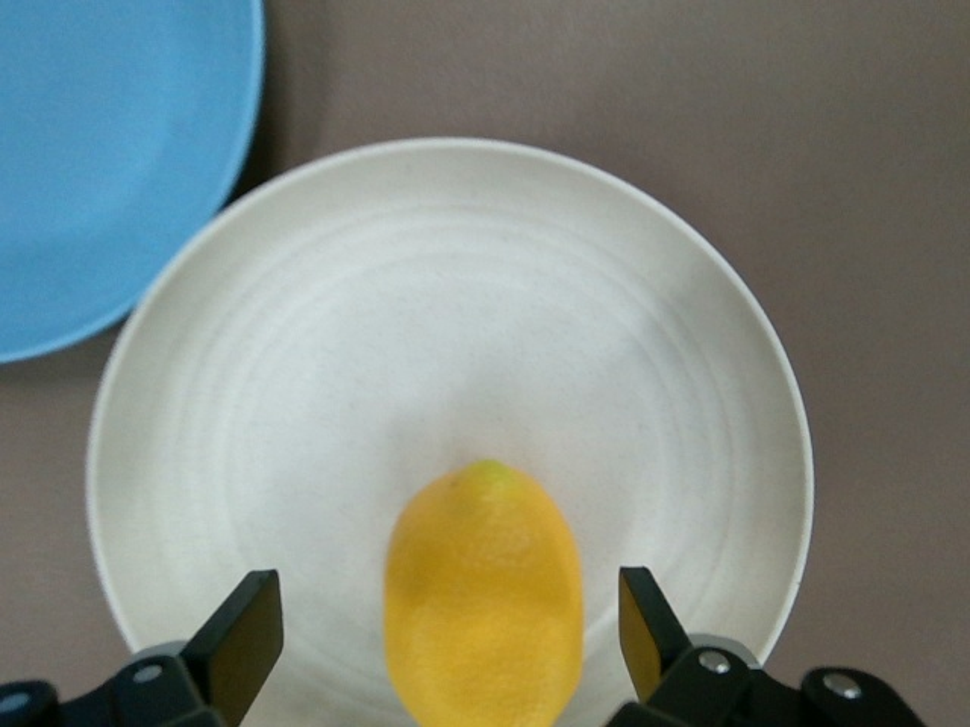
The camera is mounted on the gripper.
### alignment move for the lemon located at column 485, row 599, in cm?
1.0 right, 0.1 down

